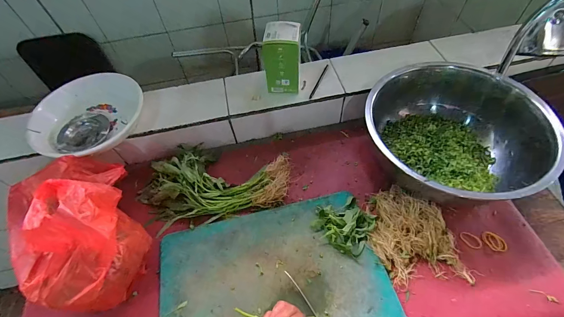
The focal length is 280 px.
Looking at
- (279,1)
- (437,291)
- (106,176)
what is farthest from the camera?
(279,1)

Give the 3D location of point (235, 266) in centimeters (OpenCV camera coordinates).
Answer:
(-9.5, 22.4, 57.9)

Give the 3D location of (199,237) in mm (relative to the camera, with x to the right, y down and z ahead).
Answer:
(-182, 174, 618)

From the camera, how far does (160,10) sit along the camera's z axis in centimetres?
148.9

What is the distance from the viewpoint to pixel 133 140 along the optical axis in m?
0.690

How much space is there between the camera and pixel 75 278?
0.449 metres

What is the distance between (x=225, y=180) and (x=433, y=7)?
1.464m

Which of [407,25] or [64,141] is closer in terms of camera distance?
[64,141]

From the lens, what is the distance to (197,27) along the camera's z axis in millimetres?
1557

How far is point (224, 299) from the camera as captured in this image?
54.7 centimetres

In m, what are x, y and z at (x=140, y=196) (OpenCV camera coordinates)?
(-0.361, 0.096, 0.714)

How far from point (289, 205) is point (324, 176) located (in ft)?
0.398

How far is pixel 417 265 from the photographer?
1.821ft

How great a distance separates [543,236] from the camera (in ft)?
1.936

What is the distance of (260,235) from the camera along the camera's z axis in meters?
0.610

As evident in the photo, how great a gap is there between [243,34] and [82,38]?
0.970 metres

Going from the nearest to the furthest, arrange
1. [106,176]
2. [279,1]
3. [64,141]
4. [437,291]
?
[437,291] → [106,176] → [64,141] → [279,1]

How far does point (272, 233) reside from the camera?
61.2 centimetres

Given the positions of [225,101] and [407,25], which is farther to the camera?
[407,25]

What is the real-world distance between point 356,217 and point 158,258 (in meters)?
0.438

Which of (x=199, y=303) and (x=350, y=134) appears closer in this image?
(x=199, y=303)

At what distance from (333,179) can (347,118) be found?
198 mm

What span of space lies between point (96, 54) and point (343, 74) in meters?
1.727
